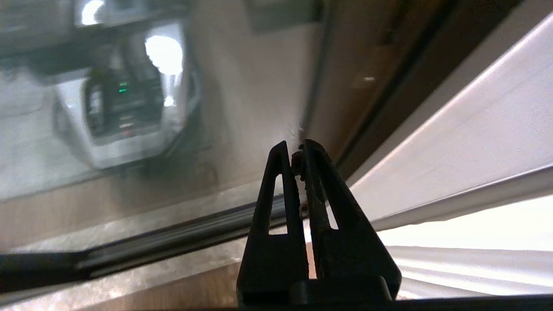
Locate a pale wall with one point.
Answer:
(454,129)

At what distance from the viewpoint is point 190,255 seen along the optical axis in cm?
105.2

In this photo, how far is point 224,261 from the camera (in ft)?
3.48

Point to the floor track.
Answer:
(173, 241)

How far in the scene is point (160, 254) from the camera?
1021 millimetres

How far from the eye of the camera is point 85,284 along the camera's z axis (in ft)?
3.29
